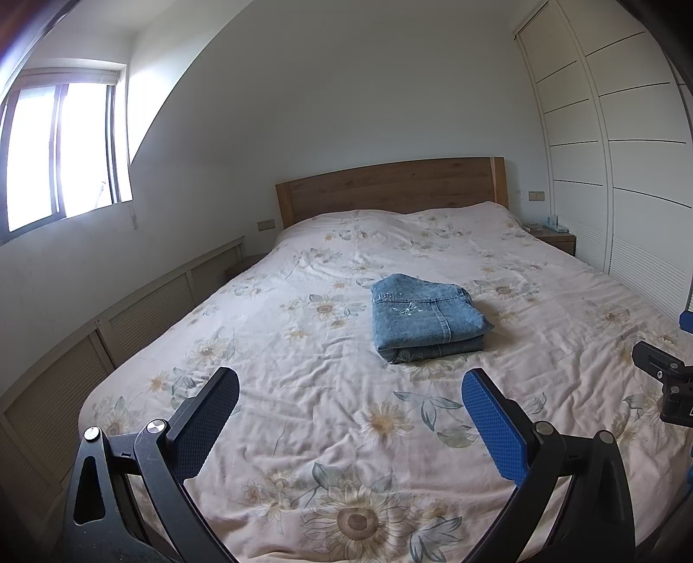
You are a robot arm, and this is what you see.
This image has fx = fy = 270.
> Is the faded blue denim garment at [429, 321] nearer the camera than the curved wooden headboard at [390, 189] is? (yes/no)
Yes
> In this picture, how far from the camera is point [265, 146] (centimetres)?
Roughly 183 centimetres
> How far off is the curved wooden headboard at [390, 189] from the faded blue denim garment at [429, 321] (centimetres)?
Roughly 151 centimetres
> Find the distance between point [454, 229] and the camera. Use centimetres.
Roughly 139 centimetres
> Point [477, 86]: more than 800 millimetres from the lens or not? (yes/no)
Yes
